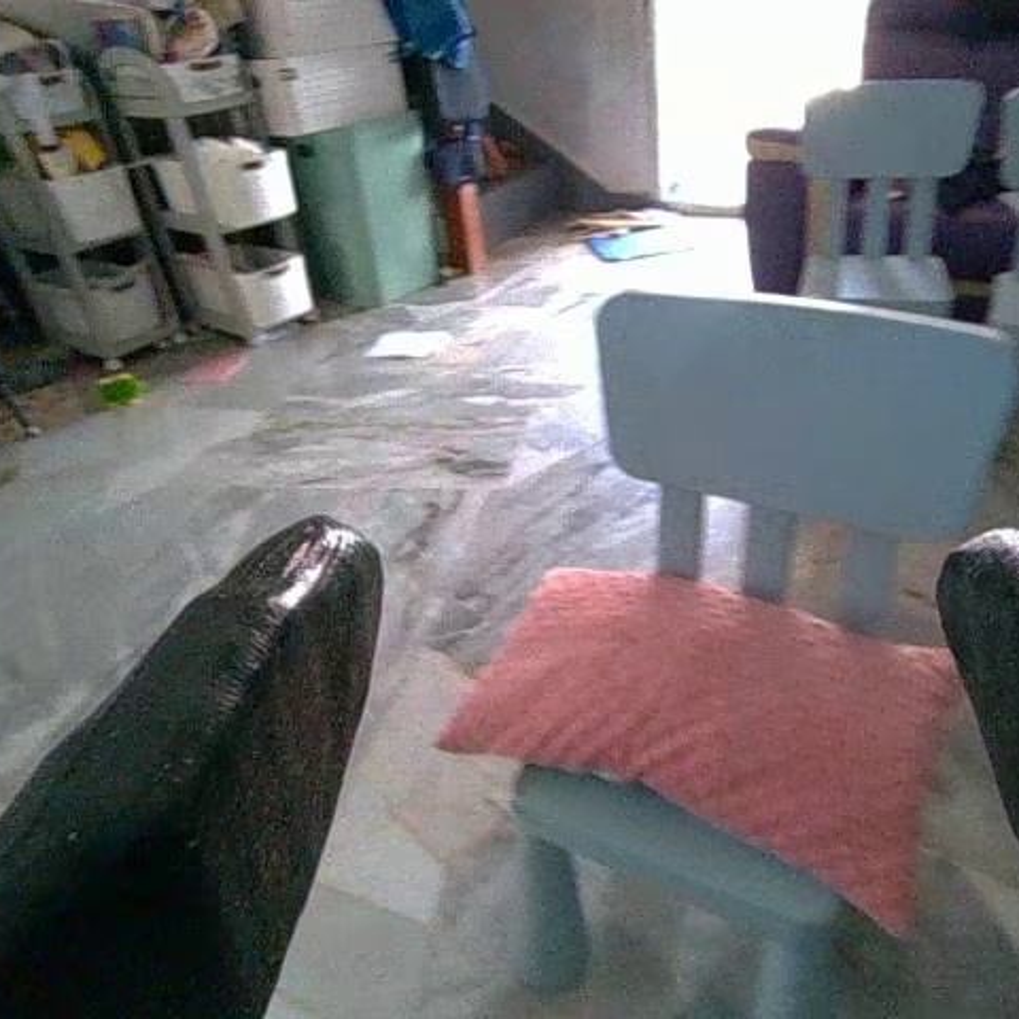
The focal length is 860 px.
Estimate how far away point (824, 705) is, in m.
0.684
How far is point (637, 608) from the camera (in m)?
0.795
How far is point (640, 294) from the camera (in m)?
0.748
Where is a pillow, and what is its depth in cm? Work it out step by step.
Position in the image: (731, 714)
Edge pixels: (515, 628), (925, 792)
Apparent size = √((925 − 515)² + (792 − 628)²) = 442 px
Real size ≈ 38.2 cm
Depth = focal length × real size / apparent size = 860 × 38.2 / 442 = 74.3 cm
